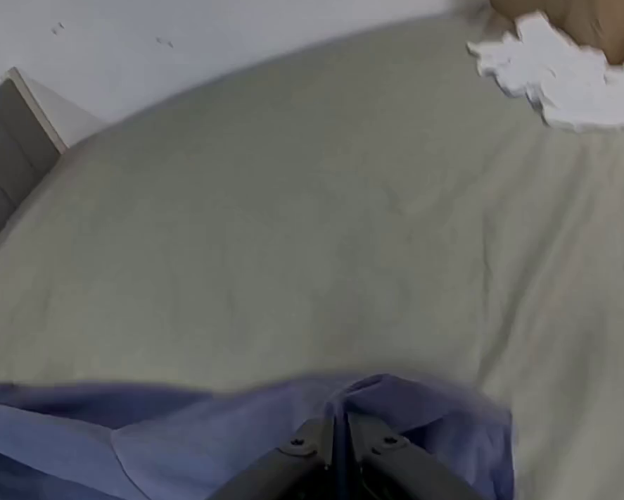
In the comparison between pixel (452, 296) and pixel (87, 59), the closer to the camera is pixel (452, 296).
The distance from the camera to pixel (527, 391) comes out to 23 centimetres.
Pixel (60, 279) has a depth from the camera of 57 centimetres.
The distance from the camera to pixel (309, 225) comes out to 44 centimetres.
